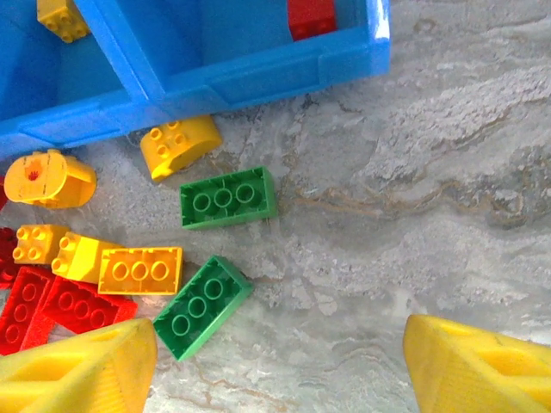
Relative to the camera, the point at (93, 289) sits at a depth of 9.5 inches.
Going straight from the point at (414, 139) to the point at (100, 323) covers 9.9 inches.
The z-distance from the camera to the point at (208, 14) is 11.4 inches.
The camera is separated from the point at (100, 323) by 9.3 inches.
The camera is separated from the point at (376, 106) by 9.3 inches.
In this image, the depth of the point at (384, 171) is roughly 8.8 inches.
